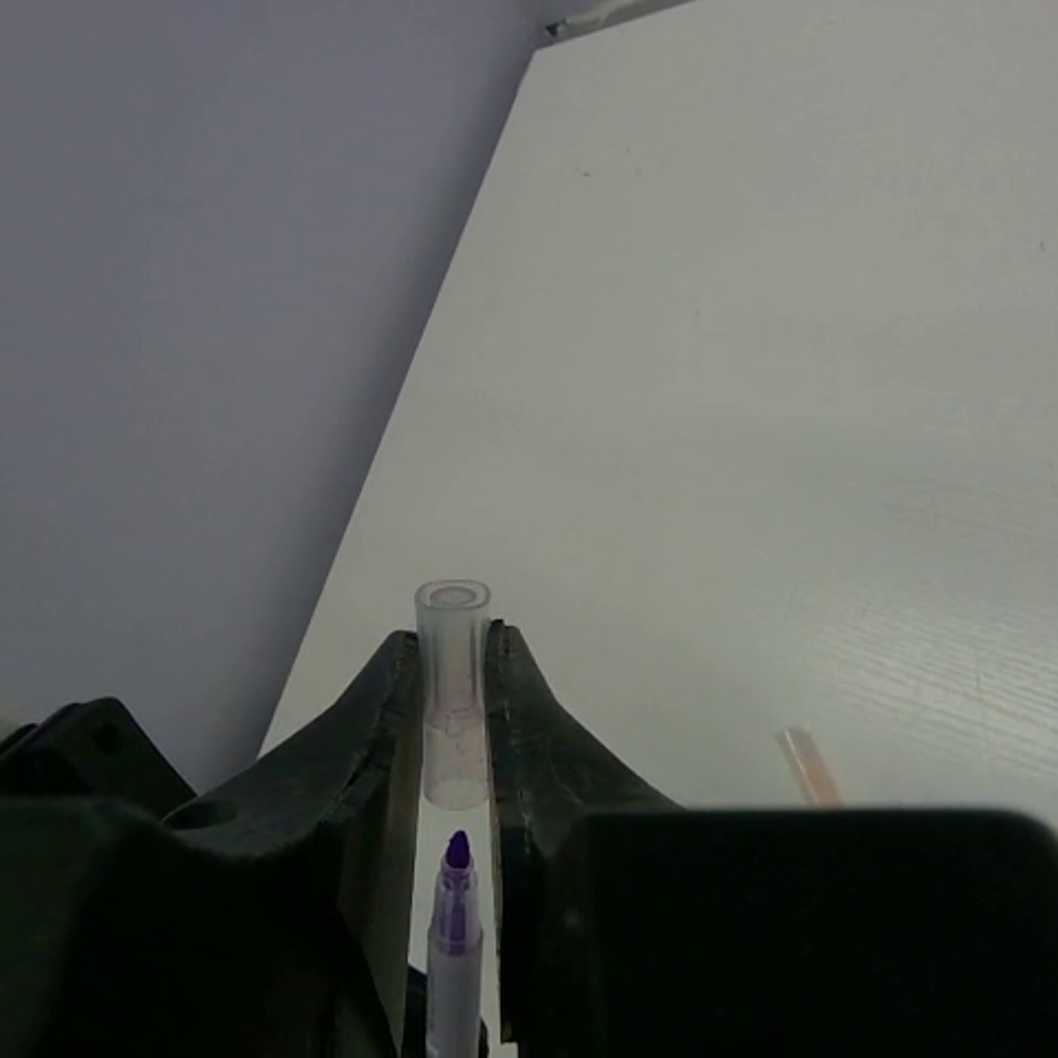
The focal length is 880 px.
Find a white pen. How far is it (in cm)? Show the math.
Location: (457, 942)
Edges: (428, 944), (481, 945)
Span in pixels = sqrt((481 - 428)^2 + (945 - 944)^2) = 53 px
Actual span ≈ 1.0 cm
Depth = focal length * actual span / span in pixels = 880 * 1.0 / 53 = 16.6 cm
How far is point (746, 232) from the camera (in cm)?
51.8
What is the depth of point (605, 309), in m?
0.585
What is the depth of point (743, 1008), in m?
0.029
